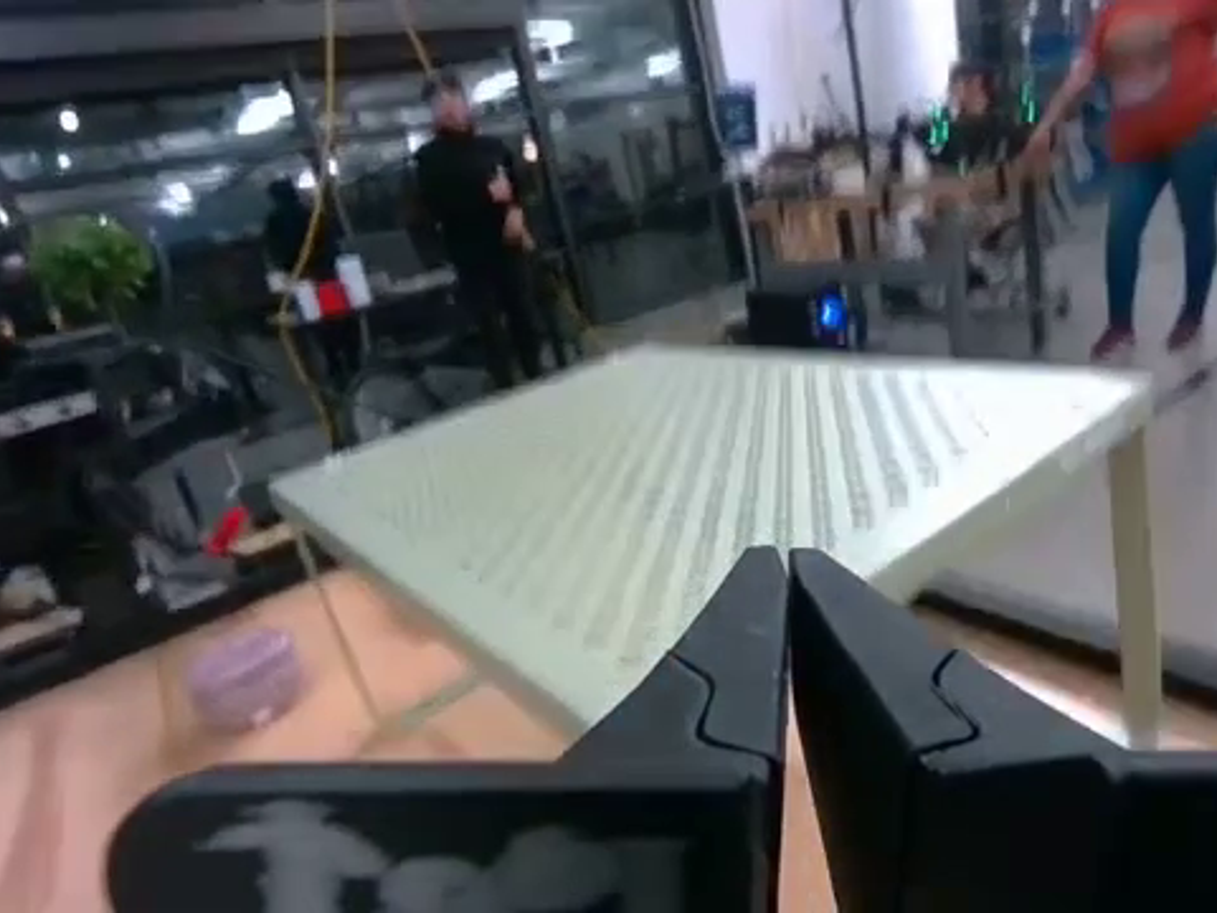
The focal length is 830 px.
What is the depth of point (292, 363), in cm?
389.8
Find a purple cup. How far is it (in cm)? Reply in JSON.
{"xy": [244, 670], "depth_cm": 46.4}
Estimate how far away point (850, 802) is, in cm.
7.8
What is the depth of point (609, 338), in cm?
502.9
